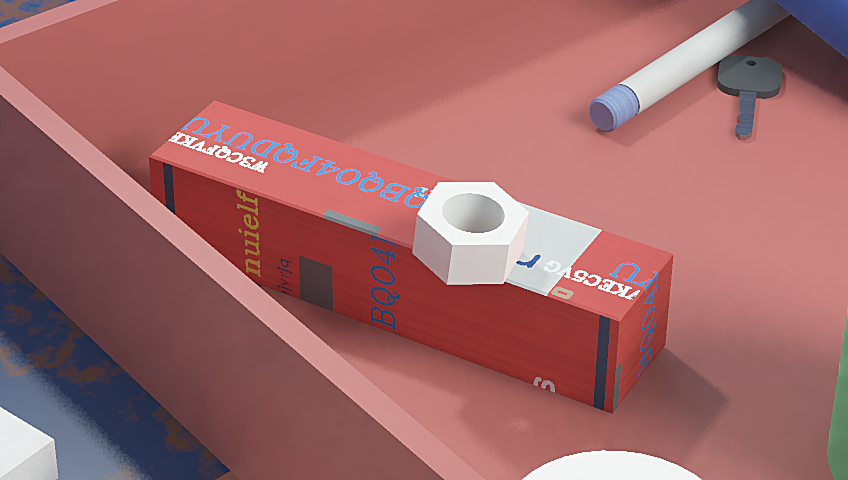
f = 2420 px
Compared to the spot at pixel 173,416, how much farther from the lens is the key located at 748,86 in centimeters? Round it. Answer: 15 centimeters
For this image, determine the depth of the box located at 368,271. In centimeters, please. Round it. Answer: 82 centimeters
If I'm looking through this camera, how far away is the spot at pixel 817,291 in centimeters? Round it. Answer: 85 centimeters
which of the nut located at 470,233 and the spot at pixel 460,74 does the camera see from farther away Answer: The spot at pixel 460,74
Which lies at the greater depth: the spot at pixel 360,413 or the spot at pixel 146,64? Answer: The spot at pixel 146,64
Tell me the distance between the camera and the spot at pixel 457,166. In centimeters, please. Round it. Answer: 91 centimeters
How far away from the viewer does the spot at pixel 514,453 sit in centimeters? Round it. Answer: 78 centimeters
